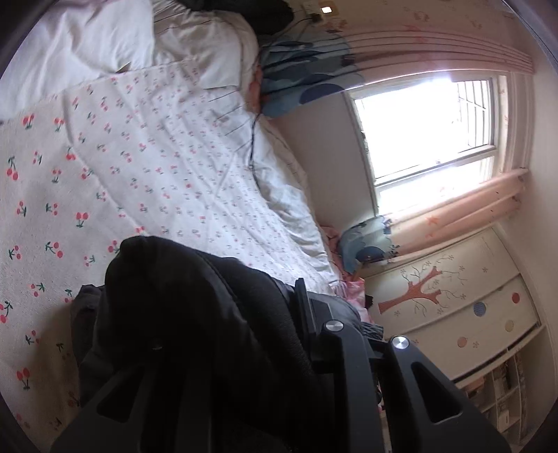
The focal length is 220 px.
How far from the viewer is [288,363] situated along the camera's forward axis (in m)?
0.063

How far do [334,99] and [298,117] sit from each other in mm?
200

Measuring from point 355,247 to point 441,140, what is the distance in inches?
40.08

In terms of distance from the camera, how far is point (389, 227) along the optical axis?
50.36 inches

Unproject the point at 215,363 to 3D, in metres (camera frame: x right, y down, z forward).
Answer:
(-0.022, 0.045, 0.061)

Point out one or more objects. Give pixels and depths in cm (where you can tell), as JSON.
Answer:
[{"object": "black coat", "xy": [195, 314], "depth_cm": 7.1}, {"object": "bed", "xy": [157, 157]}]

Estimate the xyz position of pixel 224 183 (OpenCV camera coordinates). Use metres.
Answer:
(-0.118, -0.106, 0.445)

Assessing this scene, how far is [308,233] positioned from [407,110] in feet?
3.267

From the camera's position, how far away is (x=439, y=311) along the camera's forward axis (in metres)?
1.244

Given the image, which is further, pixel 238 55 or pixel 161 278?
pixel 238 55

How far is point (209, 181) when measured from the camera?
387 millimetres

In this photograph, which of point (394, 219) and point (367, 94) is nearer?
point (367, 94)

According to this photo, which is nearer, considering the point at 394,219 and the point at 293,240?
the point at 293,240

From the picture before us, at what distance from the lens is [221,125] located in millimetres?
490

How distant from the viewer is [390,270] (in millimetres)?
1675

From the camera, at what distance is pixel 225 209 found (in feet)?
1.377

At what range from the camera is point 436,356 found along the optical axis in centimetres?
104.6

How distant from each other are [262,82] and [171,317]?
911 mm
